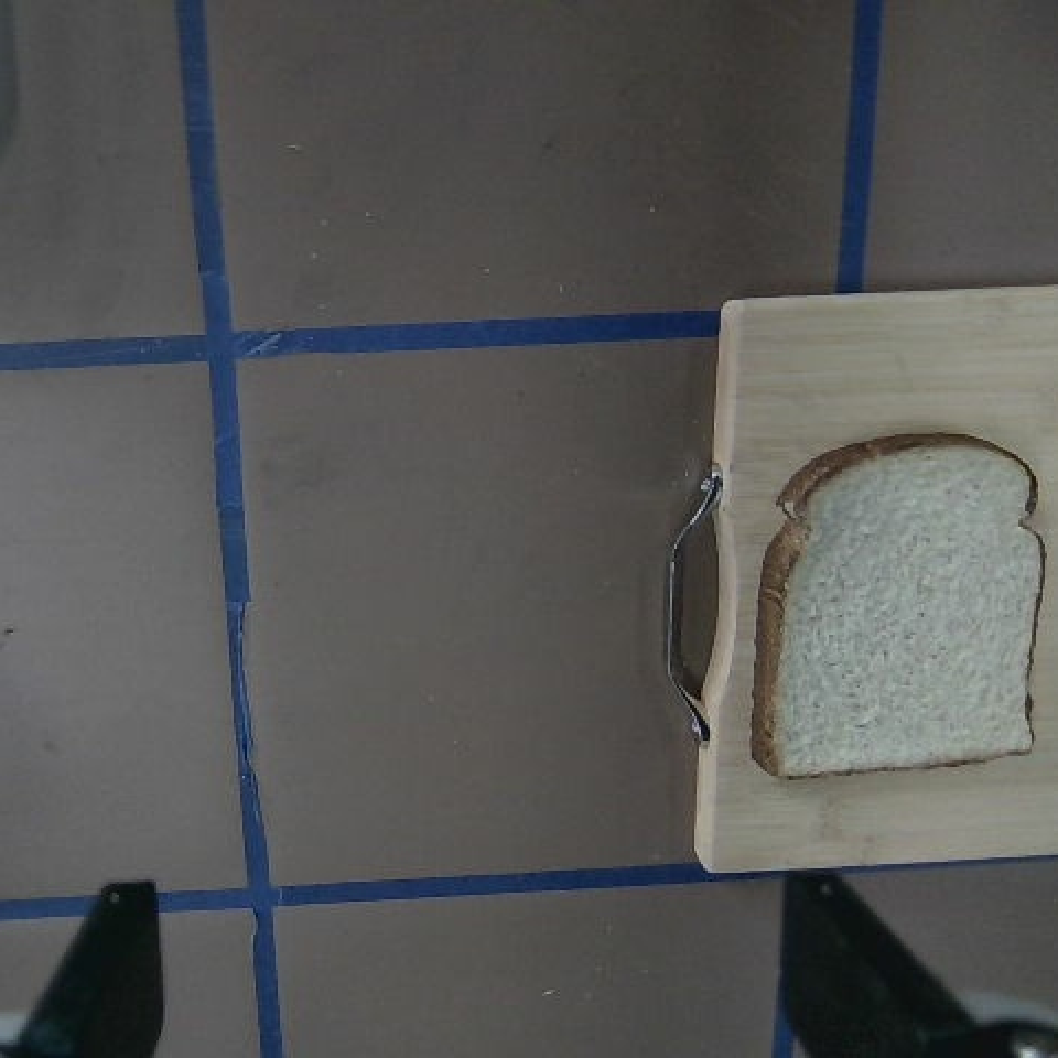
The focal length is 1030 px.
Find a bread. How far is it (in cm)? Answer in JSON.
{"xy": [904, 560], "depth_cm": 38.8}
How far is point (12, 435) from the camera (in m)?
0.392
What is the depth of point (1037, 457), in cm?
39.1
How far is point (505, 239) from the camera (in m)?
0.377
